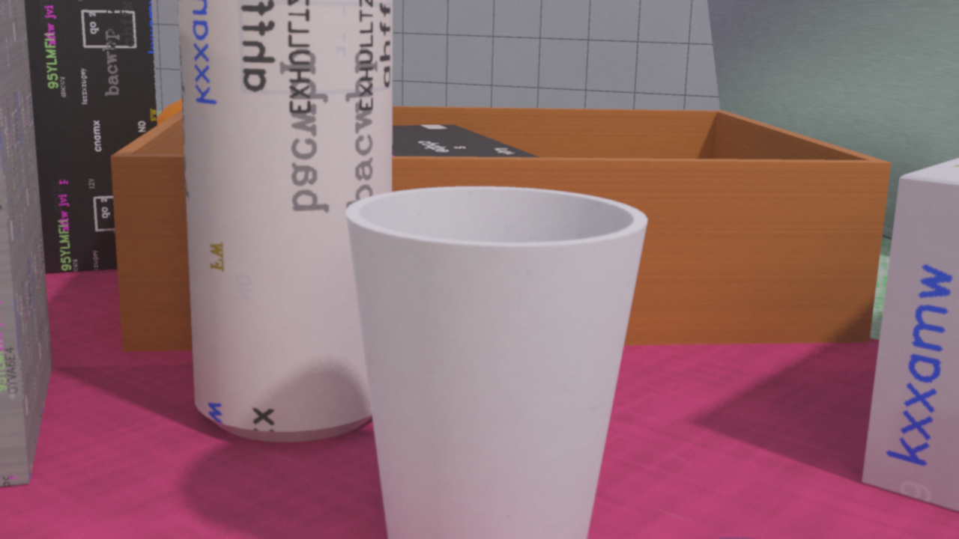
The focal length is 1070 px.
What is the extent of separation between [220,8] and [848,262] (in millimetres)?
270

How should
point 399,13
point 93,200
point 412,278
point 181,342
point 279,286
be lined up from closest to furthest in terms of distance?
point 412,278, point 279,286, point 181,342, point 93,200, point 399,13

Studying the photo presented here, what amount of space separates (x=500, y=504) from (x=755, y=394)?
0.172m

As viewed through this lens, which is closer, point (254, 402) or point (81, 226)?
point (254, 402)

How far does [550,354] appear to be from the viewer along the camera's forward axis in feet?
0.738

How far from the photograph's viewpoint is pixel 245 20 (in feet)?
0.960

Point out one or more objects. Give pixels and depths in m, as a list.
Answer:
- cup [492, 353]: 0.222 m

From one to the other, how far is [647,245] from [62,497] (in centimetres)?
23.4

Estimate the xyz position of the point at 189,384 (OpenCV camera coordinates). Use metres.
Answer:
(-0.102, 0.040, 0.375)

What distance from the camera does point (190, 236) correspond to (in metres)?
0.324

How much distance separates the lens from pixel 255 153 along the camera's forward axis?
301 mm

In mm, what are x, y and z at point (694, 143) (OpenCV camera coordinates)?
(123, -72, 613)

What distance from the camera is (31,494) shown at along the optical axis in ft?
0.955

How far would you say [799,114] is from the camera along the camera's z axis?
71.7 cm

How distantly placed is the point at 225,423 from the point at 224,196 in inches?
2.78

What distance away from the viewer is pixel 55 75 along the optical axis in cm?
49.5

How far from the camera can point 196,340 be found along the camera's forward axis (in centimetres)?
33.0
